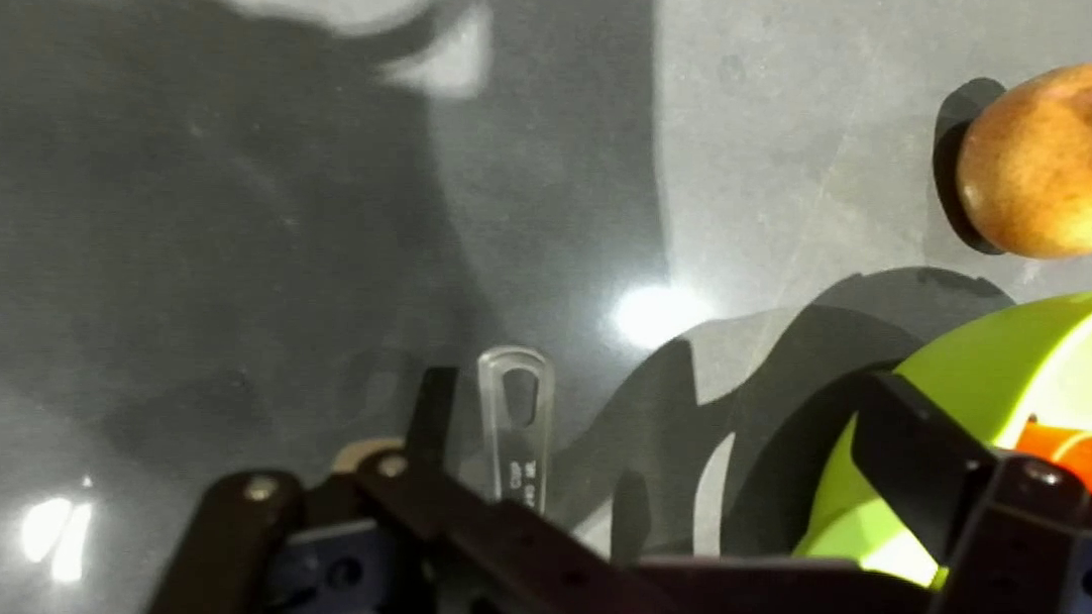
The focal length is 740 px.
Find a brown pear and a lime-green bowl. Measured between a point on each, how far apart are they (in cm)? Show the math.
Brown pear: at (1060, 164), depth ≈ 24.9 cm
Lime-green bowl: at (971, 371), depth ≈ 19.7 cm
Gap across the image ≈ 9.0 cm
Depth gap = 24.9 − 19.7 = 5.2 cm
Straight-line distance = √(gap across the image² + depth gap²) = √(9.0² + 5.2²) = 10.4 cm
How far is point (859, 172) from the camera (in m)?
0.28
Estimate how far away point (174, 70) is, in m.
0.18
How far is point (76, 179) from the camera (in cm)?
17.6
